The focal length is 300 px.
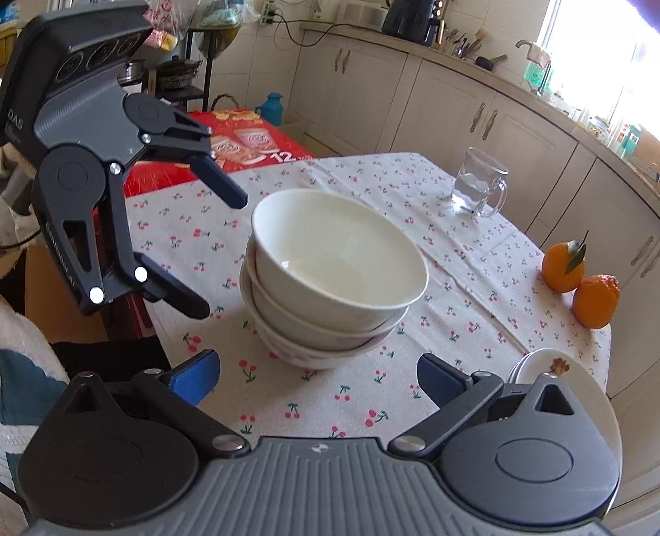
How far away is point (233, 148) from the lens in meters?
0.510

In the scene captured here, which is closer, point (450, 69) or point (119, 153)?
point (119, 153)

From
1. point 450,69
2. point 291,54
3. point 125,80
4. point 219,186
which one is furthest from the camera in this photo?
point 291,54

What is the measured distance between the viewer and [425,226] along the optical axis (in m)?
0.409

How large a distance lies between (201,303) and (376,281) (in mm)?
119

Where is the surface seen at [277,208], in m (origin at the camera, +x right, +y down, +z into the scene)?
(-0.027, -0.049, 0.197)

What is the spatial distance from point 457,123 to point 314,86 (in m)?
0.950

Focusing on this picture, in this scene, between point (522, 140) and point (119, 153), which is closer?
point (119, 153)

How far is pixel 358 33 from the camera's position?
46.49 inches

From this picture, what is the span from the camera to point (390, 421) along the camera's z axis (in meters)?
0.208

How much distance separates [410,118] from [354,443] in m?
1.497

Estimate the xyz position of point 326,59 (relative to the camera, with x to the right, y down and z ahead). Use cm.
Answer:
(4.5, -129.0, 143.0)

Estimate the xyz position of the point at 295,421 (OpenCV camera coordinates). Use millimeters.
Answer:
(-16, 94, 194)

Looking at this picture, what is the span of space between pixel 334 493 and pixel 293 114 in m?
2.090

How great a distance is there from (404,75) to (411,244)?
1.382m

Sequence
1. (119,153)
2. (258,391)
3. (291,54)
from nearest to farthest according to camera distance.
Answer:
(119,153), (258,391), (291,54)

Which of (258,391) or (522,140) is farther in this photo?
(522,140)

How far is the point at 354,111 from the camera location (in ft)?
4.822

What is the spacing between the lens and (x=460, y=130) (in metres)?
1.087

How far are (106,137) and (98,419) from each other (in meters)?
0.162

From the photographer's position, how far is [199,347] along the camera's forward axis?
8.39 inches

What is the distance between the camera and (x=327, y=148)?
1.725 meters

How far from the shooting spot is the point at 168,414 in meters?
0.064
